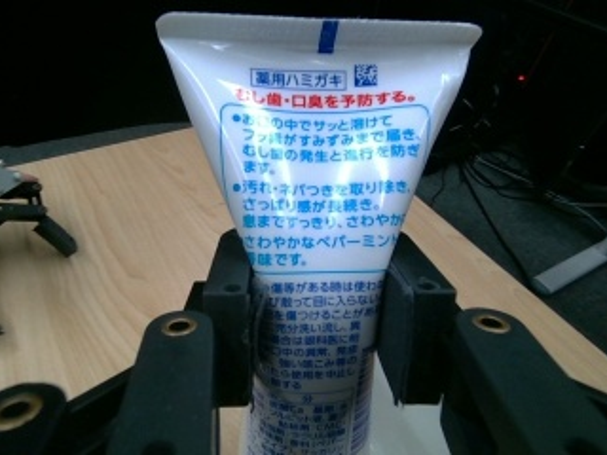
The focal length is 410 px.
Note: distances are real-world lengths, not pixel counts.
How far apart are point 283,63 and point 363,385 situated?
0.067 meters

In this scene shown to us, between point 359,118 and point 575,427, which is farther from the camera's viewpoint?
point 359,118

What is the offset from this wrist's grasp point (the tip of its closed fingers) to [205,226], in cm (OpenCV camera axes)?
(-10.8, -0.8, 32.9)

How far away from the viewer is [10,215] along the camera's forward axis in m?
0.338

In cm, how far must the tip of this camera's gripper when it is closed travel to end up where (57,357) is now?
29.7

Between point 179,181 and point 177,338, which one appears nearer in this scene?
point 177,338

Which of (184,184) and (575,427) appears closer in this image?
(575,427)

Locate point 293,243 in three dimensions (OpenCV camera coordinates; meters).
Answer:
(-0.002, 0.003, 0.077)

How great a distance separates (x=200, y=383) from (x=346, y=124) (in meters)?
0.049

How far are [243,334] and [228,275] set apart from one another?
0.036 ft

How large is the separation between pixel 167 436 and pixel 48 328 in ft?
1.152

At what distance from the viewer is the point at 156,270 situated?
1.280ft

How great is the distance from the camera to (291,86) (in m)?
0.073

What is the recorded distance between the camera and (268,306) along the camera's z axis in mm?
80

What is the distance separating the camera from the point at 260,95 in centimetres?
7.3

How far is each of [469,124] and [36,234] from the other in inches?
69.51

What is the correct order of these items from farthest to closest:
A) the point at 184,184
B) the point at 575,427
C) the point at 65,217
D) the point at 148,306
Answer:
the point at 184,184 → the point at 65,217 → the point at 148,306 → the point at 575,427

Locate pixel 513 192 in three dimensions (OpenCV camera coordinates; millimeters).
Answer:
(898, -151, 1826)

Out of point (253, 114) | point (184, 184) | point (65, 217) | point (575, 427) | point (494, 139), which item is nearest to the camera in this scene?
point (575, 427)

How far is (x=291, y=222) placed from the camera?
0.076 m

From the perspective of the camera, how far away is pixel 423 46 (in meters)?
0.075

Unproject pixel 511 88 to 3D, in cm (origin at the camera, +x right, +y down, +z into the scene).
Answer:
(88.6, -59.7, 181.2)

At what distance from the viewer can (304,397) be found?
0.085 metres

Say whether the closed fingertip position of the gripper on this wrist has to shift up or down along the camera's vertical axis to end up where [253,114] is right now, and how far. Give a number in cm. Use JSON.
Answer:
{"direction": "up", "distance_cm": 2.7}

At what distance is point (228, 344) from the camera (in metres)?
0.071

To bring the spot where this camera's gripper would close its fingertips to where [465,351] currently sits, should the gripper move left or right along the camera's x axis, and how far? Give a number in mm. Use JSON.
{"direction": "right", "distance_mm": 23}
